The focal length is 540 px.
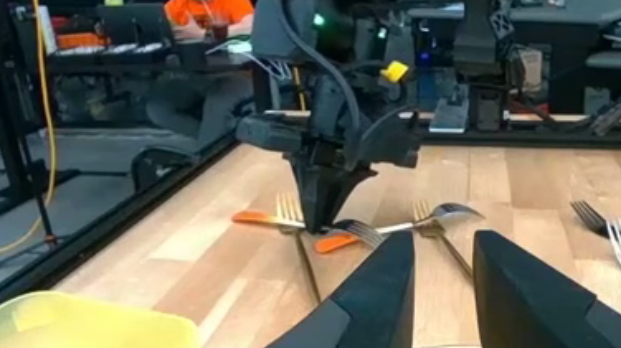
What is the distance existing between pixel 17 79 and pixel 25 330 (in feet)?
9.195

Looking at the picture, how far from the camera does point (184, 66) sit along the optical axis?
7.878 ft

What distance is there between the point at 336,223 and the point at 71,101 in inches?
160.83

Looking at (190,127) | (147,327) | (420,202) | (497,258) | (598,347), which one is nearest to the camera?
(598,347)

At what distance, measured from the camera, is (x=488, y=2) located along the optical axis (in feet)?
2.078

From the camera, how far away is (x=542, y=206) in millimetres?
532

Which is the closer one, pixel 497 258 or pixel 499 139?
pixel 497 258

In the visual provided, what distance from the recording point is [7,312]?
1.079 feet

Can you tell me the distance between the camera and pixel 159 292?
0.456 m

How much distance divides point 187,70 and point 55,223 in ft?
3.770

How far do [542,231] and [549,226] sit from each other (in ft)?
0.038

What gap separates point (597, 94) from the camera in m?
1.000

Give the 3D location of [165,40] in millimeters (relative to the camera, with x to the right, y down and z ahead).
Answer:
(-650, -616, 2560)

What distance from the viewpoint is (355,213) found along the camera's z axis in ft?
1.830

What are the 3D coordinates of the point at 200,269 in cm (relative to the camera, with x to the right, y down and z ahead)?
(-9.2, 8.2, 48.4)

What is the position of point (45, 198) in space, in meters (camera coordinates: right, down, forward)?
(-1.463, 0.135, 3.245)

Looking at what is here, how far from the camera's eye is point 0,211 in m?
3.176

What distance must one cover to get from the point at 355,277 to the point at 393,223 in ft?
1.495

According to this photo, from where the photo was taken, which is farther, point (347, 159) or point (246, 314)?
point (347, 159)

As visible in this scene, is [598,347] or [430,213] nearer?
[598,347]

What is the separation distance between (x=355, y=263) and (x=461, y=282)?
3.68 inches

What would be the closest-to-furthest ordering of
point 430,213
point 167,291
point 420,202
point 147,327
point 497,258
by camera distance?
point 497,258 < point 147,327 < point 167,291 < point 430,213 < point 420,202

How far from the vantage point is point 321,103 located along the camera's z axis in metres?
0.473
